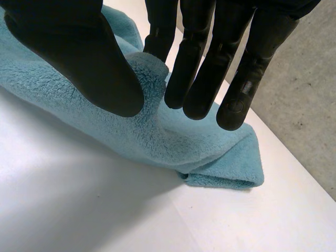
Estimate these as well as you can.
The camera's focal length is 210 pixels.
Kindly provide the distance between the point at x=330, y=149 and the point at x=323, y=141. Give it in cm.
2.8 cm
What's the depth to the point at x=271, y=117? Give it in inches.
26.0 in
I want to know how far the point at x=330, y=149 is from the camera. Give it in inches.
22.6 in
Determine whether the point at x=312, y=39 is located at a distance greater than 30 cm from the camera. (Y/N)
Y
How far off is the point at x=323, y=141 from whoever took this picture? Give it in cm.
58.1 cm
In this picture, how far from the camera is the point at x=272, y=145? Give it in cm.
58.9 cm
